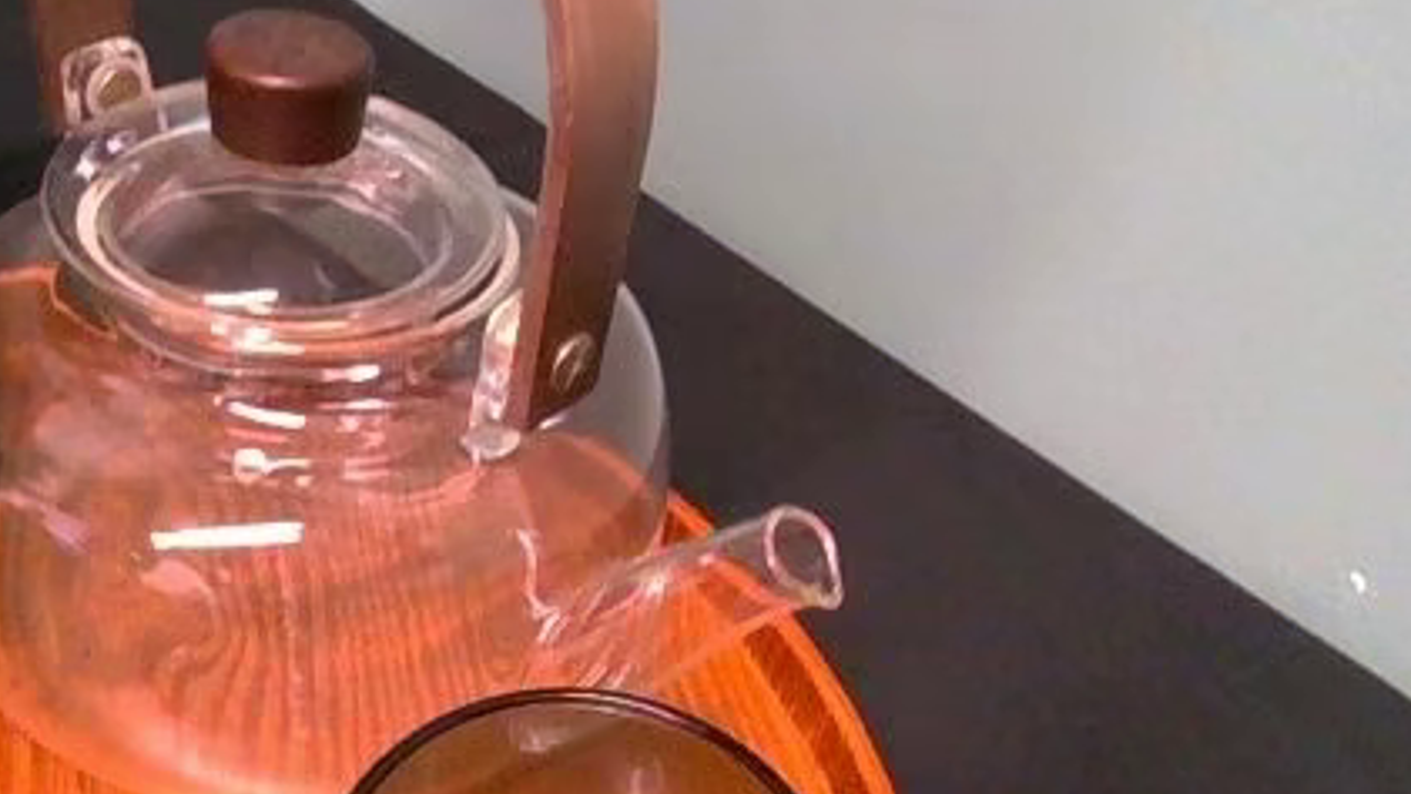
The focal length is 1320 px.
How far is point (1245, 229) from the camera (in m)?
0.314
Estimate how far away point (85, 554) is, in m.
0.211
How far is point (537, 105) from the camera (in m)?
0.489
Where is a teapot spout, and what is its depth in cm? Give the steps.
Position in the image: (665, 611)
Endpoints: (656, 553), (706, 659)
Size in pixels = √((706 − 656)² + (659 − 553)²) = 117 px
Actual size ≈ 1.9 cm
Distance from the camera = focal length × actual size ÷ size in pixels = 1320 × 1.9 ÷ 117 = 21.4 cm
